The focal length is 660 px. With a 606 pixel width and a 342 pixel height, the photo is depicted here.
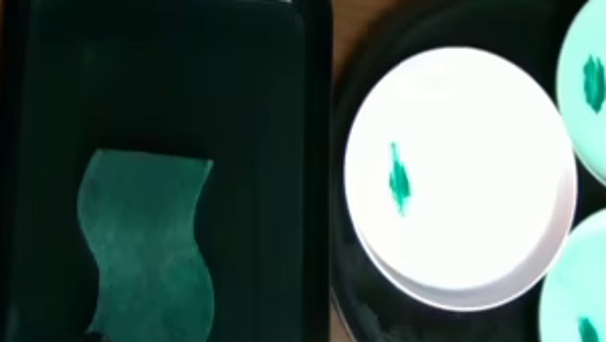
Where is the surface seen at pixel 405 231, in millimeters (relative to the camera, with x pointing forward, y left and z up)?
(455, -72, -42)

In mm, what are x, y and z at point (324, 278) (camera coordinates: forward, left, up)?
(427, -15, -68)

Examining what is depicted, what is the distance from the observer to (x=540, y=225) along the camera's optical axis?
0.474 m

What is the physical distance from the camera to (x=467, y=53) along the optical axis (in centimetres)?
46.4

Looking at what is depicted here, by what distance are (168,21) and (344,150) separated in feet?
0.465

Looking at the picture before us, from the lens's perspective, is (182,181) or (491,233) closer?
(182,181)

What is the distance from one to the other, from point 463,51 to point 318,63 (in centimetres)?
10.7

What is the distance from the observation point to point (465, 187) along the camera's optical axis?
0.470 metres

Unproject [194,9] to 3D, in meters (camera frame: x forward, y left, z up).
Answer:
(0.441, 0.069, 0.106)

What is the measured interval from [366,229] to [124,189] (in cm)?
15.6

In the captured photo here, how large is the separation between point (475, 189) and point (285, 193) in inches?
5.49

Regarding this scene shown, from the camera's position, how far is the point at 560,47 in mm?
506

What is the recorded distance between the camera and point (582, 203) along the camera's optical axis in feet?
1.617

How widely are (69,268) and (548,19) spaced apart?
1.281 ft

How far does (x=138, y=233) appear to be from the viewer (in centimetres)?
39.5

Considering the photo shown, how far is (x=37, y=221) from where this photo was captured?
0.410 meters

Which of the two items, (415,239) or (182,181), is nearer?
(182,181)

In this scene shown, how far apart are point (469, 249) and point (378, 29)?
173mm

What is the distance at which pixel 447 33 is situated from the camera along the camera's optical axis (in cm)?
48.4

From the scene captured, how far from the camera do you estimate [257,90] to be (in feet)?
1.468

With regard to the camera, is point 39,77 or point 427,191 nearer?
point 39,77
